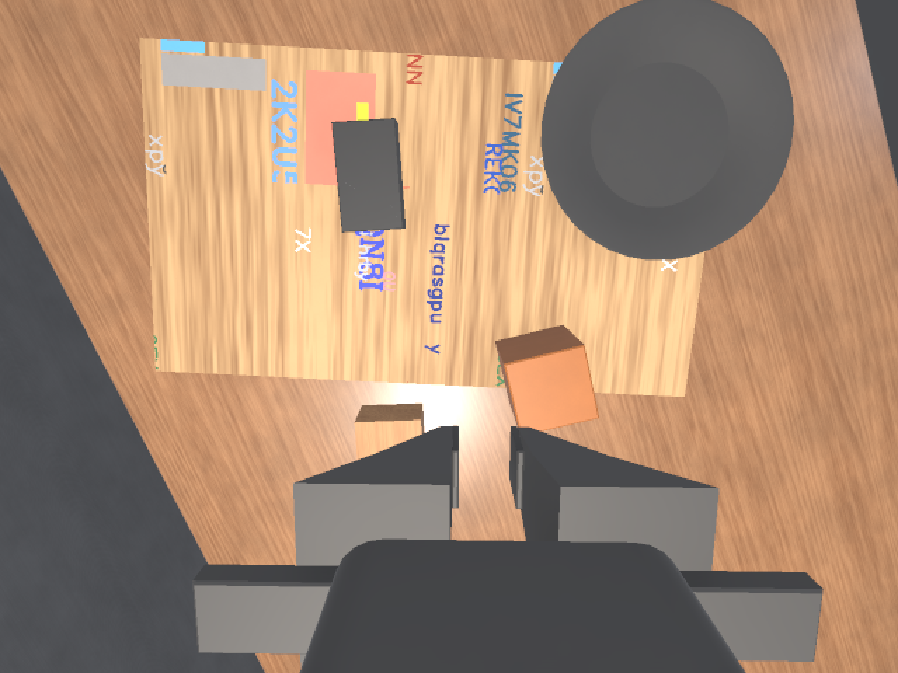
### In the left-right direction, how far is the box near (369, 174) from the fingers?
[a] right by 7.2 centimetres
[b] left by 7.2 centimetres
[b]

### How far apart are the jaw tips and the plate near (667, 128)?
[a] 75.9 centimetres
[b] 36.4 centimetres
[b]

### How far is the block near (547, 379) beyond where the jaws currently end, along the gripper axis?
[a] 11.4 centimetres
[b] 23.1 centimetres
[b]

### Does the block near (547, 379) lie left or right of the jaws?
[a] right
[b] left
[a]

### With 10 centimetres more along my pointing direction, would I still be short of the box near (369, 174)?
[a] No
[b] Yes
[b]

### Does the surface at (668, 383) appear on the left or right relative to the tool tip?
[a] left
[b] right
[b]

